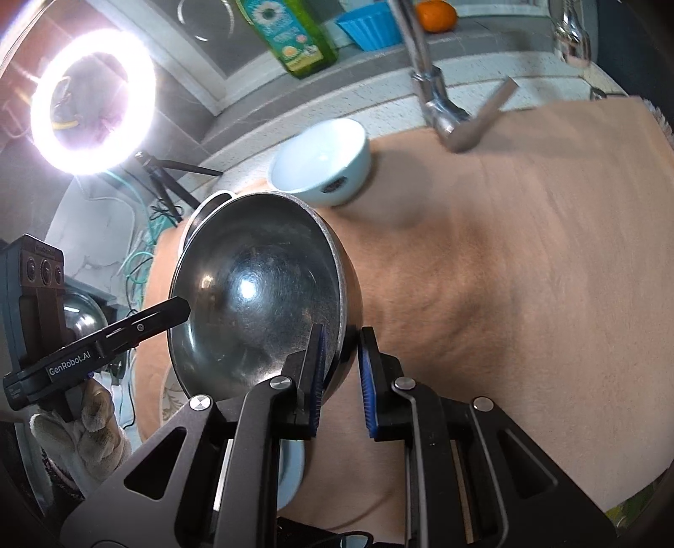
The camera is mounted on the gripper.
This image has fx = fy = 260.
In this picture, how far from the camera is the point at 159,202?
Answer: Approximately 429 millimetres.
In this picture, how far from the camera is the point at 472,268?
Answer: Approximately 188 millimetres.
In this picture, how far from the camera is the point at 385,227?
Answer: Approximately 236 millimetres.
